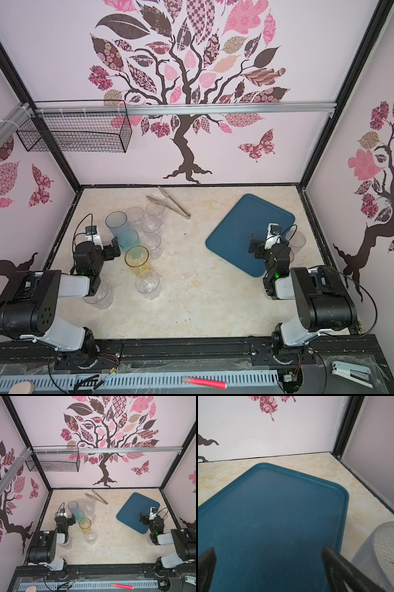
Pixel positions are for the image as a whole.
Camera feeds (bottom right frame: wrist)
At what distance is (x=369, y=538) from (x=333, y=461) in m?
0.33

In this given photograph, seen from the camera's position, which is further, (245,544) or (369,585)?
(245,544)

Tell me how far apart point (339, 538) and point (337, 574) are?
131 millimetres

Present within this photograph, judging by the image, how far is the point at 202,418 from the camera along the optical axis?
12.20 inches

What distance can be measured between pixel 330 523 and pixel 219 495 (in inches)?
10.02

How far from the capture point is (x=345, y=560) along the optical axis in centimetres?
8.6

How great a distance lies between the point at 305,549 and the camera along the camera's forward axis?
191 mm

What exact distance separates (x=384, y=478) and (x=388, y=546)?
0.31 meters

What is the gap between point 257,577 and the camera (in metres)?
0.15

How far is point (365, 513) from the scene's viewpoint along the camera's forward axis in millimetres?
264

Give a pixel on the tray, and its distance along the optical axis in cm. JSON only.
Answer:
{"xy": [269, 506], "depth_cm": 24.0}

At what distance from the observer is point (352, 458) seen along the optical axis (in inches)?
18.17

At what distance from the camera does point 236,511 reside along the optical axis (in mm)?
218

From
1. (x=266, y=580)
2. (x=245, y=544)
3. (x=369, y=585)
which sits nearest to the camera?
(x=369, y=585)

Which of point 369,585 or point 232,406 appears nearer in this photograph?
point 369,585

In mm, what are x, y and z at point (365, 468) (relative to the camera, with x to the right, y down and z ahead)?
(212, -78, 417)

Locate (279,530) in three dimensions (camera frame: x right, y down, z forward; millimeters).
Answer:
(-32, 63, 205)

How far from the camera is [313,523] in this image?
22.7 centimetres
